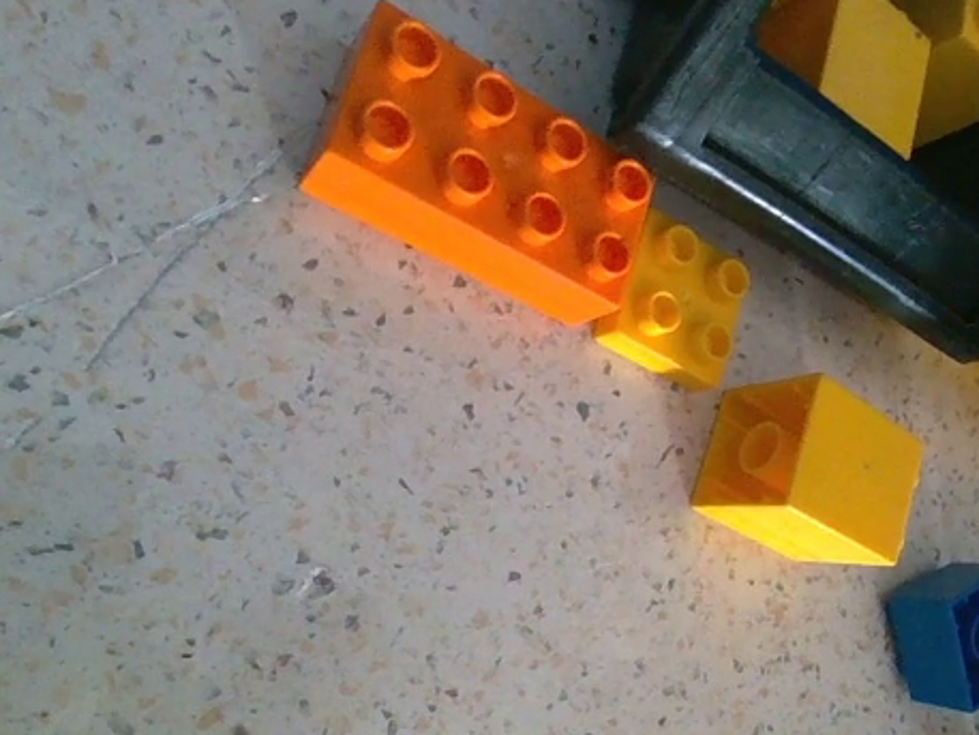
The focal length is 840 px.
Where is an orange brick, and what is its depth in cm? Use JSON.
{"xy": [444, 155], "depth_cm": 14.9}
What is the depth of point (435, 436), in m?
0.168
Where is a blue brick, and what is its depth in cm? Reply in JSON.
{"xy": [958, 626], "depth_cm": 22.6}
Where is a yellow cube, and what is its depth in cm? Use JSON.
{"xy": [810, 474], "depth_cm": 17.8}
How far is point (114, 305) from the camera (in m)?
0.138
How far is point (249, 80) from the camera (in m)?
0.150
